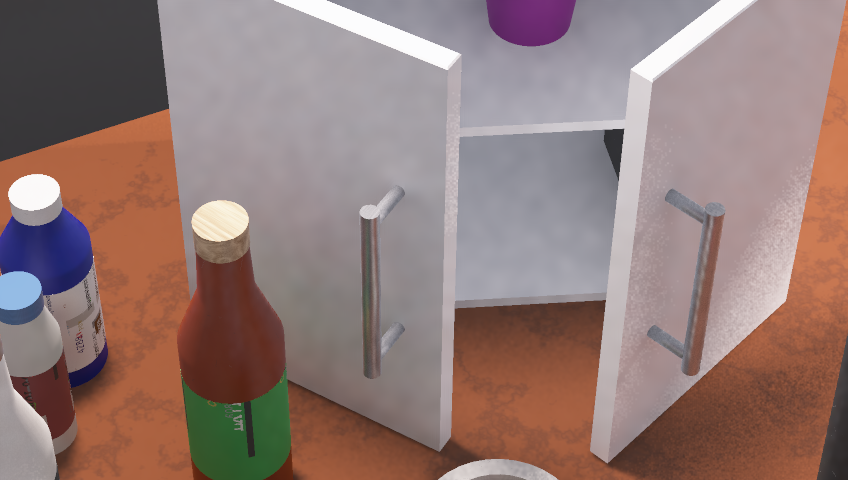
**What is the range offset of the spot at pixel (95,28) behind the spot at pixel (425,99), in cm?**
approx. 51 cm

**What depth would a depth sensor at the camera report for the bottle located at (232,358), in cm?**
approx. 114 cm

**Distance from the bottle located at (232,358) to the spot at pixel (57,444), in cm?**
approx. 19 cm

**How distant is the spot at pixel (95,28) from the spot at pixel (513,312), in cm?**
approx. 43 cm

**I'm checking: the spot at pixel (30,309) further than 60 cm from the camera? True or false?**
true

